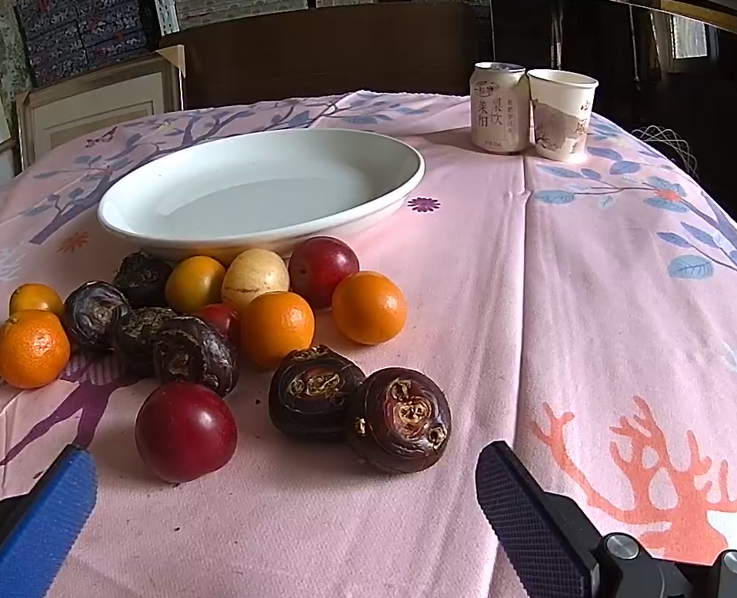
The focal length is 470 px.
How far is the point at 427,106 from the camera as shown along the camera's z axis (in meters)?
0.615

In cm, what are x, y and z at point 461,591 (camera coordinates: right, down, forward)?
(3.4, 9.4, 13.2)

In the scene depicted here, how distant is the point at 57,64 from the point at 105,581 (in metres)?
1.748

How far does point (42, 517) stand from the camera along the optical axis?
2.75 inches

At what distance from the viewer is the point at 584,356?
0.219 meters

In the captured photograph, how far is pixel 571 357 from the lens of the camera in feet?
0.722

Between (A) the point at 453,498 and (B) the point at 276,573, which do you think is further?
(A) the point at 453,498

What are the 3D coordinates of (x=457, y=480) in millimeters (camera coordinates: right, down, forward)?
(36, 68, 170)

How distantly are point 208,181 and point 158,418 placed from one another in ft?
1.023

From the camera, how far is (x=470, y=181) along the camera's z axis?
0.402 m

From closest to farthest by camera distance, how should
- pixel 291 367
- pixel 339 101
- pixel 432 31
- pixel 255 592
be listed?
pixel 255 592
pixel 291 367
pixel 339 101
pixel 432 31

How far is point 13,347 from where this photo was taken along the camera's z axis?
0.195 metres

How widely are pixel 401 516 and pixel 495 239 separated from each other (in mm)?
213

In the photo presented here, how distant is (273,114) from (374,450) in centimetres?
56.6

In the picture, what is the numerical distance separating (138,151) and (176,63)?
0.781 meters

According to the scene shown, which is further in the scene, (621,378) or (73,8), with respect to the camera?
(73,8)

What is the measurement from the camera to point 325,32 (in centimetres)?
113.2

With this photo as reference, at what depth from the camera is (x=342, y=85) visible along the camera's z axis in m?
1.198

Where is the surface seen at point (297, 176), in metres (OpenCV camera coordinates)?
(-0.062, -0.111, 0.414)

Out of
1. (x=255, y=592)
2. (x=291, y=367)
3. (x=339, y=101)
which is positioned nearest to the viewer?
(x=255, y=592)

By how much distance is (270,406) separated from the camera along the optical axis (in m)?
0.189

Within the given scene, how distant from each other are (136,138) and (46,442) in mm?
550

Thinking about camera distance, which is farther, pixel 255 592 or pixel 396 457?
pixel 396 457
